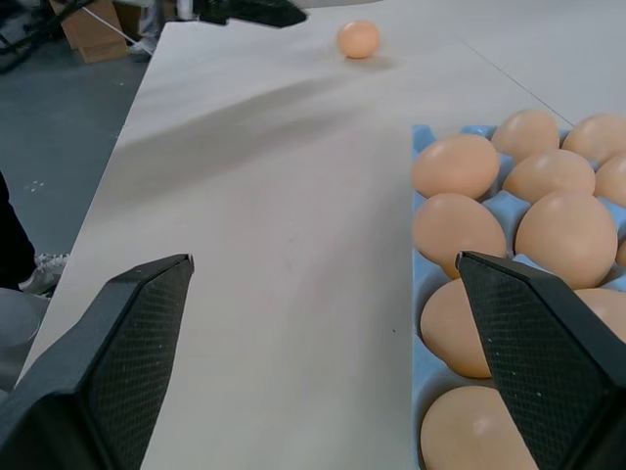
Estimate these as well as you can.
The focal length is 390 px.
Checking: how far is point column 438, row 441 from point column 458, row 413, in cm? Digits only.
1.2
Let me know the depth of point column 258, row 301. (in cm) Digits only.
22.0
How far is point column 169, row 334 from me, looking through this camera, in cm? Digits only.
8.6
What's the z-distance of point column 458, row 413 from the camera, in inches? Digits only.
5.4
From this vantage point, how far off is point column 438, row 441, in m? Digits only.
0.134
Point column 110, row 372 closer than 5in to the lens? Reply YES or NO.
YES
